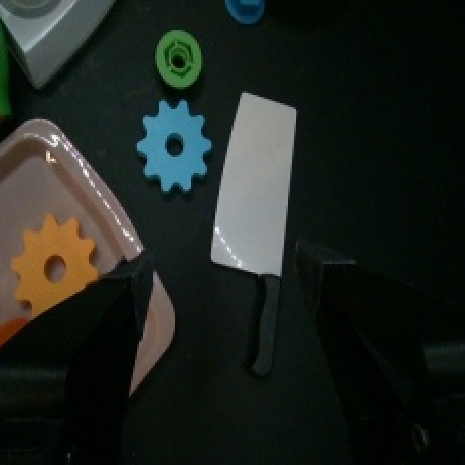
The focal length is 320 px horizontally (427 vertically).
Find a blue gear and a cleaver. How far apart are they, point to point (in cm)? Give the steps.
Blue gear: pixel (176, 143), depth ≈ 26.1 cm
Cleaver: pixel (252, 208), depth ≈ 25.9 cm
Difference across the image ≈ 7.4 cm
Depth difference = 26.1 − 25.9 = 0.2 cm
Total distance = √(difference across the image² + depth difference²) = √(7.4² + 0.2²) = 7.4 cm
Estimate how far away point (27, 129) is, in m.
0.23
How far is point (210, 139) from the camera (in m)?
0.27
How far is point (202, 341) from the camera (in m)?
0.23
